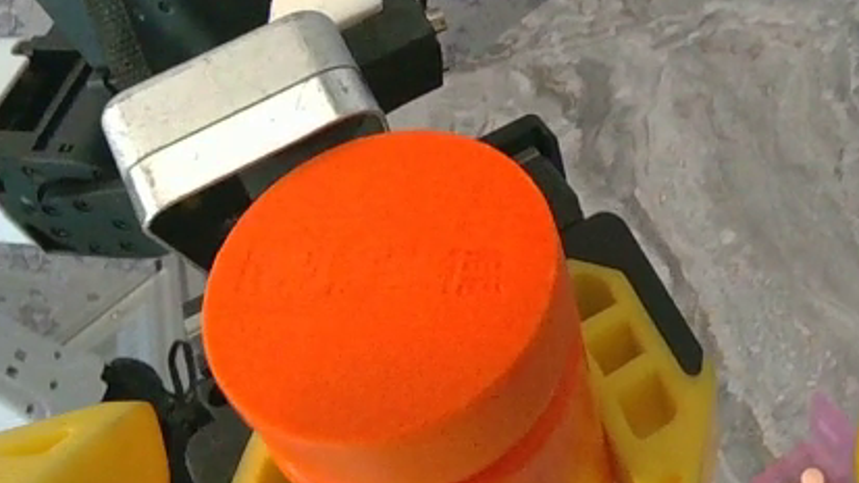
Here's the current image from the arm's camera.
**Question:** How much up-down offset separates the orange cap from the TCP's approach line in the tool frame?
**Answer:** 0.7 cm up in the tool frame.

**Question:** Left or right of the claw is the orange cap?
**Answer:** From what I can see, left.

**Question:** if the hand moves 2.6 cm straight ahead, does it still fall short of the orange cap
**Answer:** no

